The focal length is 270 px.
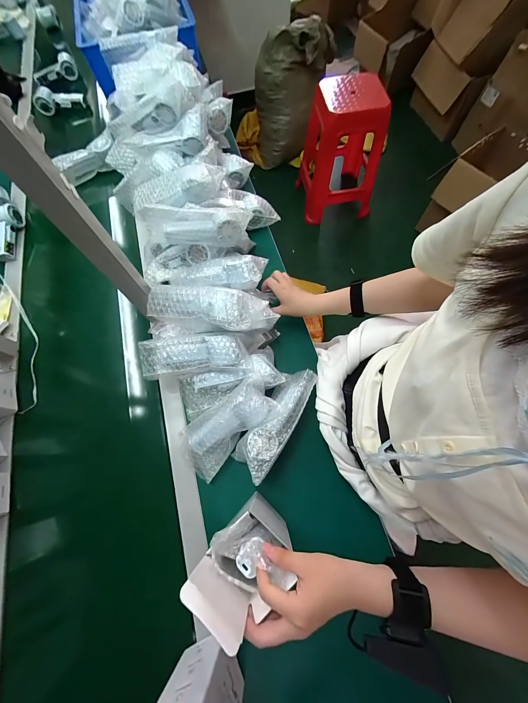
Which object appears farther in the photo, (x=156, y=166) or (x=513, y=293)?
(x=156, y=166)

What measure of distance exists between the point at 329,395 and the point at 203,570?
0.964 ft

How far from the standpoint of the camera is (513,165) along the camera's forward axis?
124.6 centimetres

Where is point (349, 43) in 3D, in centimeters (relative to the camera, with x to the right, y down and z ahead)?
(57.5, -207.4, 180.5)

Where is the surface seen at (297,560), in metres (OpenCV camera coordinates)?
(0.036, 0.228, 0.291)

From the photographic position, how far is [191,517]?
19.15 inches

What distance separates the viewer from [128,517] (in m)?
0.77

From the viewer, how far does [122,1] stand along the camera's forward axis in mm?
703

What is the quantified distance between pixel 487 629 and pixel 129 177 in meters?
0.98

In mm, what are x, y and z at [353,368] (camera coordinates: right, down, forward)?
(152, 29, 457)

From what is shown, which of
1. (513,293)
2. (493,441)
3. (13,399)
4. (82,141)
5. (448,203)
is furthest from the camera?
(448,203)

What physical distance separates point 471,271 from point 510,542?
0.624ft

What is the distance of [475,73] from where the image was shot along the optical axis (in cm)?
143.4

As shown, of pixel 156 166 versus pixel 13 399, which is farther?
pixel 156 166

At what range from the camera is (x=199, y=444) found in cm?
47.0

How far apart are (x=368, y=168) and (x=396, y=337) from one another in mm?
1351

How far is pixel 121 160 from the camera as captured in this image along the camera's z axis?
0.72 meters

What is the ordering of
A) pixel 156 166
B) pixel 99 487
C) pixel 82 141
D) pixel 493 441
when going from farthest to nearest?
pixel 82 141 > pixel 99 487 > pixel 156 166 > pixel 493 441

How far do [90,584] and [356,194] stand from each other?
1910 millimetres

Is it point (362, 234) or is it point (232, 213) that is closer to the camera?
point (232, 213)

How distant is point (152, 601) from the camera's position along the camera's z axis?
68.6 centimetres

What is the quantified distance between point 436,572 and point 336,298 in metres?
0.41

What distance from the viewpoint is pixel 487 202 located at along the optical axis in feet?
0.67
